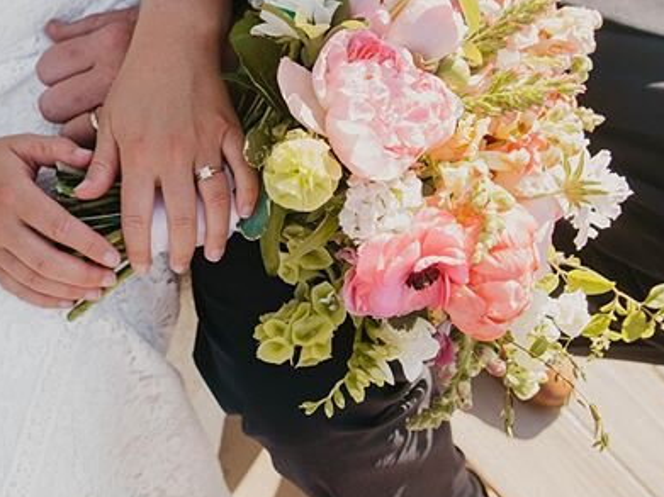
Depth to the bridal bouquet near (413, 133), please. In centimeters, please. Roughly is fine.
Around 116 cm.
Give me the depth of the pink peony near (371, 104). In centimeters, please. Roughly is fine.
Its depth is about 116 cm.
Camera-to-pixel (55, 167) range? In centimeters, please. Roughly is fine.
Depth: 136 cm.
From this vantage point, how far off is pixel (447, 351)? In centimeters, please. Roughly is fine.
The camera is 131 cm from pixel (447, 351).
